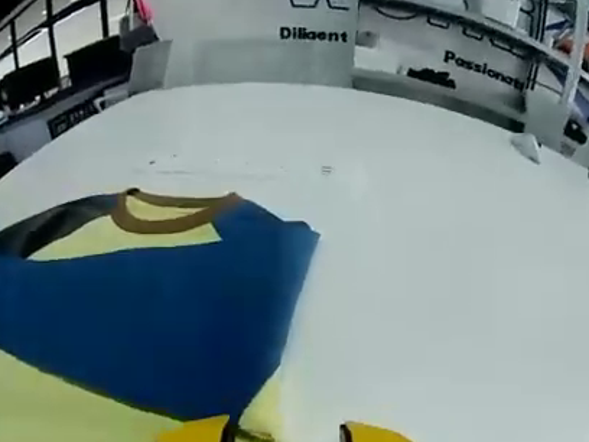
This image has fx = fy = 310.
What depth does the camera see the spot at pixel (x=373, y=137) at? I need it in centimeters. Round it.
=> 34
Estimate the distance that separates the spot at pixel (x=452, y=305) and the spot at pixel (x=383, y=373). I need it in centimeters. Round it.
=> 7
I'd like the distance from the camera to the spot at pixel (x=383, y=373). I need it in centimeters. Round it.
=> 13
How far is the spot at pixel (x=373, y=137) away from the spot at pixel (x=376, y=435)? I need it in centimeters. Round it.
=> 32
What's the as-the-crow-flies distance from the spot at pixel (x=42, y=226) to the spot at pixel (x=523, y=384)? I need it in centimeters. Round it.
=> 36
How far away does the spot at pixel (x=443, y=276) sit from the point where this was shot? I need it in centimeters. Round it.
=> 18
